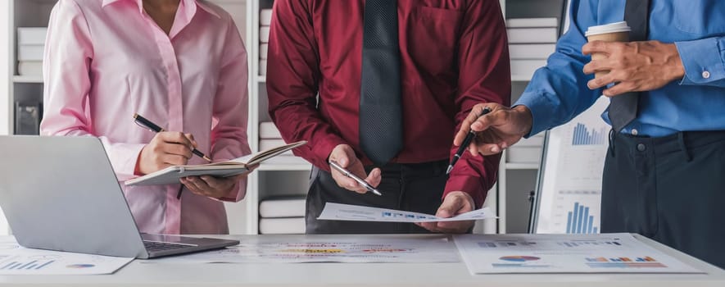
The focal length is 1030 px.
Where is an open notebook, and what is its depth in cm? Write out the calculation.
Position in the image: (210, 168)
Edges: (125, 184), (305, 142)
Span in pixels = sqrt((305 - 125)^2 + (184 - 142)^2) = 185 px
True span ≈ 27.7 cm
Depth = focal length * true span / span in pixels = 1030 * 27.7 / 185 = 154.2 cm
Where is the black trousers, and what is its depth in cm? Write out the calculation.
Position in the image: (395, 197)
Edges: (306, 211), (444, 185)
Span in pixels = sqrt((444 - 306)^2 + (211 - 185)^2) = 140 px
True span ≈ 26.8 cm
Depth = focal length * true span / span in pixels = 1030 * 26.8 / 140 = 197.2 cm
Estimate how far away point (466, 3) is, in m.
2.016
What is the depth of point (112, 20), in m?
1.852
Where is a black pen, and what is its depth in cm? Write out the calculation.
Position in the image: (160, 129)
Edges: (133, 116), (210, 161)
Span in pixels = sqrt((210 - 133)^2 + (161 - 116)^2) = 89 px
True span ≈ 14.7 cm
Depth = focal length * true span / span in pixels = 1030 * 14.7 / 89 = 170.1 cm
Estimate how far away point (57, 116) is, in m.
1.772
